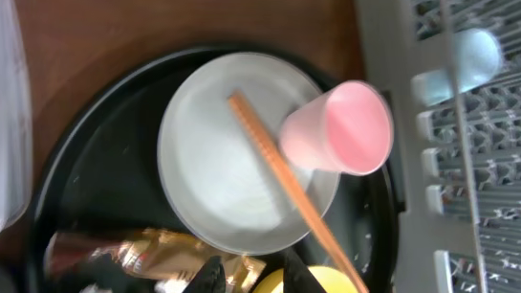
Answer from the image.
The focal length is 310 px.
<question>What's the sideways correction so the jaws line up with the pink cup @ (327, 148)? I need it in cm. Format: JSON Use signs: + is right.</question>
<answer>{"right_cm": 5.5}</answer>
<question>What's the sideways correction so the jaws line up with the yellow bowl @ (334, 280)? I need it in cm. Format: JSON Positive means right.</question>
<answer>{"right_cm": 7.4}</answer>
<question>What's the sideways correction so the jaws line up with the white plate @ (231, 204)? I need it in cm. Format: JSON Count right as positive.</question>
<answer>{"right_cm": -2.3}</answer>
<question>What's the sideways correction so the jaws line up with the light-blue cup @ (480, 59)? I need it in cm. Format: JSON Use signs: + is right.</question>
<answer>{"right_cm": 22.6}</answer>
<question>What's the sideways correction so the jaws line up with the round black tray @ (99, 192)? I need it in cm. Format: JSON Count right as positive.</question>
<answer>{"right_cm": -12.6}</answer>
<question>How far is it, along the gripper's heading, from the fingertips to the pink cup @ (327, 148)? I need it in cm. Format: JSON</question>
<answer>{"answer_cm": 15.1}</answer>
